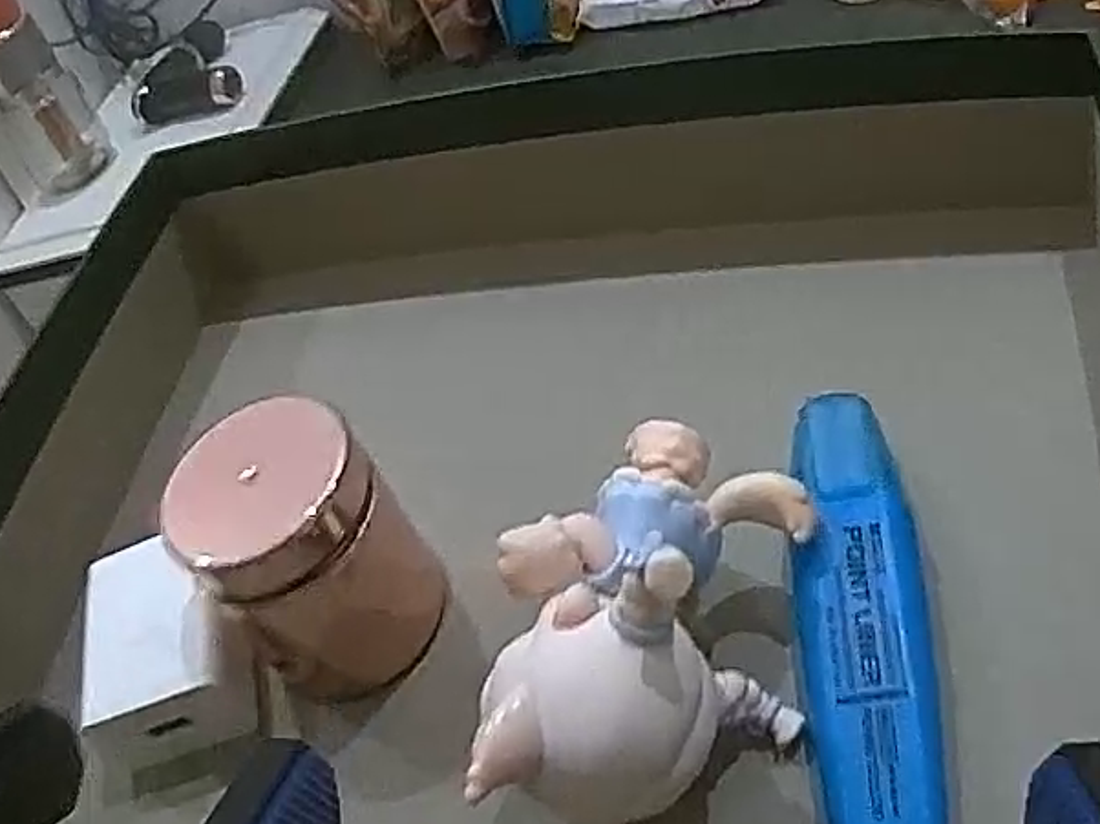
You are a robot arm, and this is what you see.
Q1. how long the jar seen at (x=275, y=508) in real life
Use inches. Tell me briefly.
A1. A ruler laid along the jar seen at (x=275, y=508) would read about 2.7 inches.

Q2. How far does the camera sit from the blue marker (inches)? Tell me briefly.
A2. The blue marker sits 8.7 inches from the camera.

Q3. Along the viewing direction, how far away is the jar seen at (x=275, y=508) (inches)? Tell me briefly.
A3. Looking through the camera, the jar seen at (x=275, y=508) is about 8.3 inches away.

